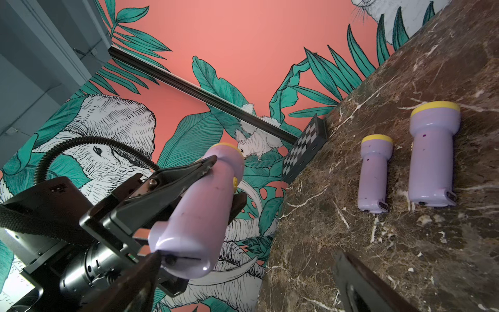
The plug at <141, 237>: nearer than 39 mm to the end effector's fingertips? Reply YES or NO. NO
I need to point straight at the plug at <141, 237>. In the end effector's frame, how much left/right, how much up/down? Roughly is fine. 8 cm left, then 2 cm down
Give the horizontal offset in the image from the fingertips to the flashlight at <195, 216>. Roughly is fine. 3 cm left
